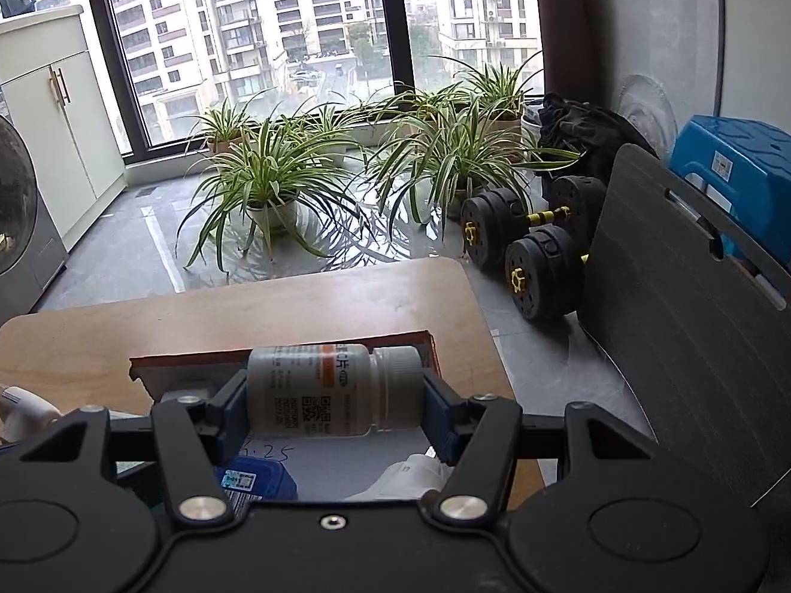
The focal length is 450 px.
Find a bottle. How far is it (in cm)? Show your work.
Pixel: (331, 389)
Endpoints: (245, 392), (424, 388)
Apparent size = √((424 - 245)² + (392 - 388)²) = 179 px
Physical size ≈ 4.7 cm
Depth = focal length × physical size / apparent size = 450 × 4.7 / 179 = 11.8 cm
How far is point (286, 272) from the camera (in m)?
1.109
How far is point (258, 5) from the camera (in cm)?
147.9
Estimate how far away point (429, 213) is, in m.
1.176
